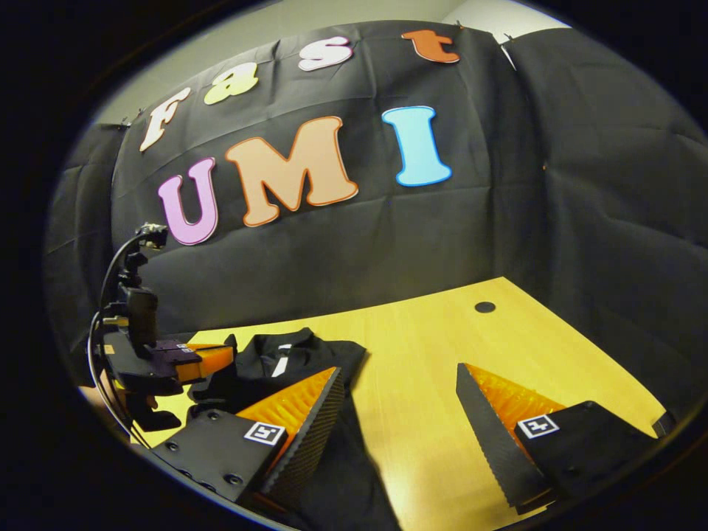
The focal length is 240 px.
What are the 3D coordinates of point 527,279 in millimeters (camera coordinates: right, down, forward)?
(619, 44, 713)

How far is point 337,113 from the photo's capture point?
23.11 inches

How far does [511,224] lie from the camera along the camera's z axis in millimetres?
656

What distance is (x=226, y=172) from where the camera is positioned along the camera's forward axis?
64.2 centimetres

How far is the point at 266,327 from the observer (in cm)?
75.6

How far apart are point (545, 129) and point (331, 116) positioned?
723 mm

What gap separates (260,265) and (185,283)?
360 mm

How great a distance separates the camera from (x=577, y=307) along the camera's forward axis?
0.590 m

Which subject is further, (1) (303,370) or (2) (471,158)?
(2) (471,158)

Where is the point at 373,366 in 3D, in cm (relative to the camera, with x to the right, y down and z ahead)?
(3.3, 21.7, 42.5)

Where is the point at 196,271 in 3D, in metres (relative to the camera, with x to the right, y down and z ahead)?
(-0.576, 0.008, 0.746)

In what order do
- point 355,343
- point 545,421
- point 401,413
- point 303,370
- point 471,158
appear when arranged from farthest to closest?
point 471,158
point 355,343
point 303,370
point 401,413
point 545,421

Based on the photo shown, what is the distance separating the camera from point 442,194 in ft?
2.112

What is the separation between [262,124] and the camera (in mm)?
597

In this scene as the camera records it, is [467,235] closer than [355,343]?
No

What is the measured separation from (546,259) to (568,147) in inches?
19.22

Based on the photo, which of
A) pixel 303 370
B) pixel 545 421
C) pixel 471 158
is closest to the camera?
pixel 545 421

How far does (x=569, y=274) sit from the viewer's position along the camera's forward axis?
0.615 metres

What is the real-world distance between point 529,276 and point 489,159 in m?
0.489

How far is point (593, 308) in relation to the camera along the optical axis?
52.0 centimetres

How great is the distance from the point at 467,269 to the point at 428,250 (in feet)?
0.483

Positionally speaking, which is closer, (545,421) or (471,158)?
(545,421)

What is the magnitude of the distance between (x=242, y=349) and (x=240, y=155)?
65.6 centimetres
